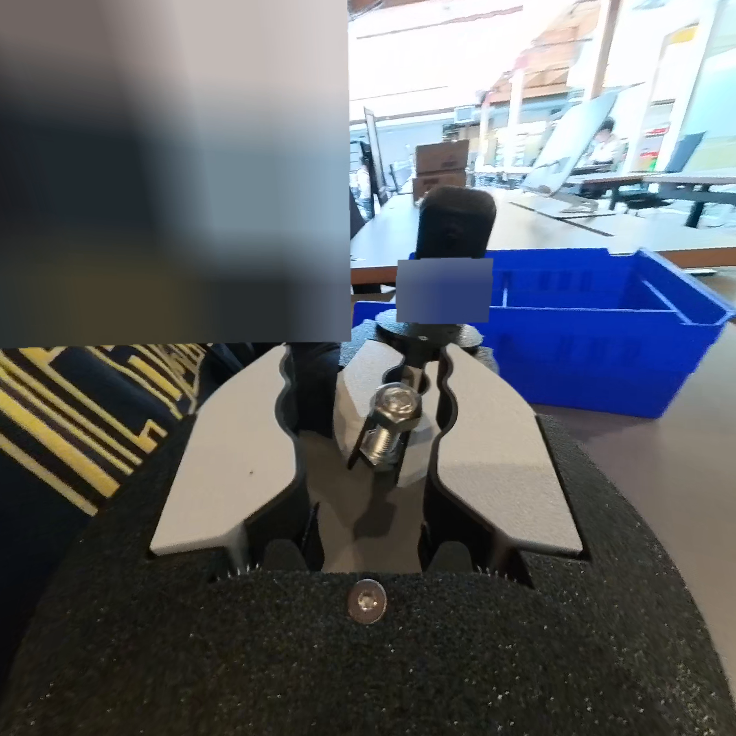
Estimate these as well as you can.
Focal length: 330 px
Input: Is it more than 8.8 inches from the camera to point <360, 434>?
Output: No.
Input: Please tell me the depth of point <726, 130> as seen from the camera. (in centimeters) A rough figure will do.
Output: I'd estimate 410 centimeters.
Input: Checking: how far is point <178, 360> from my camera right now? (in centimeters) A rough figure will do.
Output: About 20 centimeters from the camera.
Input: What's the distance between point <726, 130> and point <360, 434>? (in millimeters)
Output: About 6578 millimeters.
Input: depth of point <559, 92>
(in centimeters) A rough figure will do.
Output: 508 centimeters or so.
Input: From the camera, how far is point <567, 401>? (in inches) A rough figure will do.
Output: Roughly 12 inches from the viewpoint.
